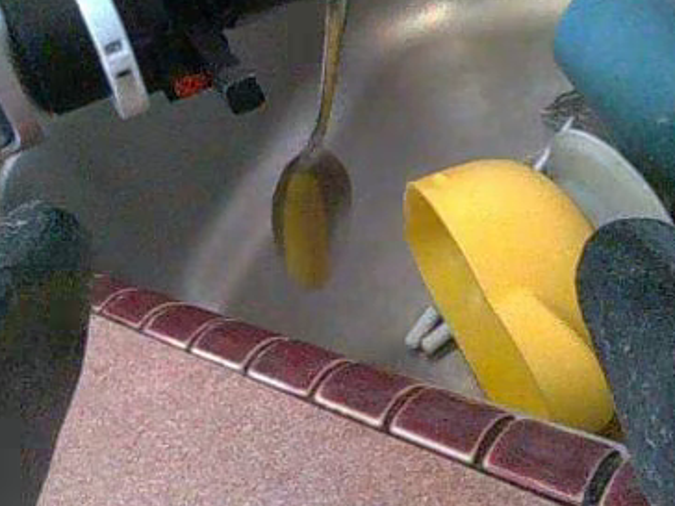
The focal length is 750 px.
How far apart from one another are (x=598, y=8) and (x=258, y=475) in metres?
0.253

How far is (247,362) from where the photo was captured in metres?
0.178

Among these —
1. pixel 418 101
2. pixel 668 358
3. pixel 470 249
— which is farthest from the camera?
pixel 418 101

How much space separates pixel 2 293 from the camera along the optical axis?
7.3 cm

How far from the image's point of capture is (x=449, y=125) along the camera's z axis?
1.409 ft

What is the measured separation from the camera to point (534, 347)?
0.227 metres

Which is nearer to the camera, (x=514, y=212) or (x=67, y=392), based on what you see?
(x=67, y=392)

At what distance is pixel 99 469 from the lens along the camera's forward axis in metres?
0.177

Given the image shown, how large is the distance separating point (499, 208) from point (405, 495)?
13.5 centimetres

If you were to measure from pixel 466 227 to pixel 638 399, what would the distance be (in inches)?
6.49

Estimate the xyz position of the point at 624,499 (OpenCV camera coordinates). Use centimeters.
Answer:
(4.6, 4.0, 12.7)

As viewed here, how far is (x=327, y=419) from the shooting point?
0.519ft

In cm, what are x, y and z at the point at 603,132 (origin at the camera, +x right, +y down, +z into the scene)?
(12.3, -5.7, 35.1)

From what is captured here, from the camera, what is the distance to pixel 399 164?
0.427 m

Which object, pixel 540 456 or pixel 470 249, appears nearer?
pixel 540 456

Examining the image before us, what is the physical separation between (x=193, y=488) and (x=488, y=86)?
0.330 m

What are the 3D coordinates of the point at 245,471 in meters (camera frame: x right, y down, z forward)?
(-0.020, 0.046, 0.159)

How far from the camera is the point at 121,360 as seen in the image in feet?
0.644

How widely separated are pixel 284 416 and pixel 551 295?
11.0cm

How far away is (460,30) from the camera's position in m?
0.457

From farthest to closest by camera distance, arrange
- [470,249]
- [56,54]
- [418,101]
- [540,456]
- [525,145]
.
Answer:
[418,101] > [525,145] > [470,249] > [56,54] > [540,456]

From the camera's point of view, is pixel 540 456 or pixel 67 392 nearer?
pixel 67 392

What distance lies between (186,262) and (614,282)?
32.5 centimetres
